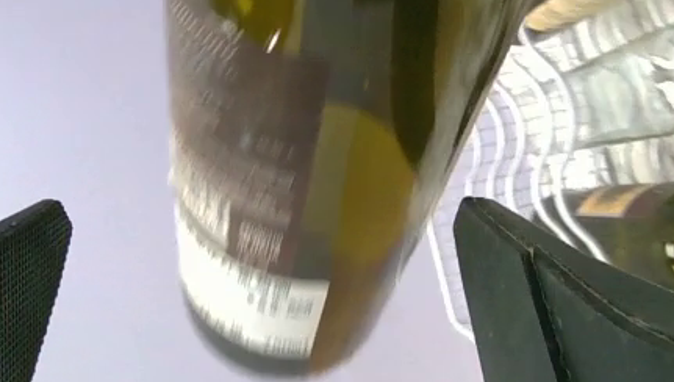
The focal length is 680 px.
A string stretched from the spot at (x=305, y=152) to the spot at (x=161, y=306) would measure 577 mm.
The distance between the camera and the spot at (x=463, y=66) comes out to 125 mm.
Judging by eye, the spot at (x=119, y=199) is 700 mm from the camera.
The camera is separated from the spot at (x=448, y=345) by 669 mm.
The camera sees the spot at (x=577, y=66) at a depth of 500 mm.
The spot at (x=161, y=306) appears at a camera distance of 673 mm.
